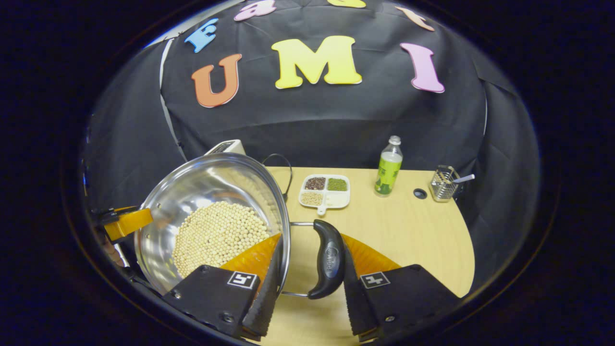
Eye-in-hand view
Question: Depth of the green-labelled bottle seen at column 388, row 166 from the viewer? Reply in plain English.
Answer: From the viewpoint of this photo, the green-labelled bottle seen at column 388, row 166 is 0.389 metres away.

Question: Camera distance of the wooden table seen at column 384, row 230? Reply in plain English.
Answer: The camera is separated from the wooden table seen at column 384, row 230 by 0.356 metres.

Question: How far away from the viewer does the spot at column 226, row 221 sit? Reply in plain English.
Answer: From the lens, the spot at column 226, row 221 is about 0.207 metres away.

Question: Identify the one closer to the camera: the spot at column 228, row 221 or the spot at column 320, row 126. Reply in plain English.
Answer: The nearer to the camera, of the spot at column 228, row 221 and the spot at column 320, row 126, is the spot at column 228, row 221.

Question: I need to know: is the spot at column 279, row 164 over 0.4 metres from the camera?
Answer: Yes

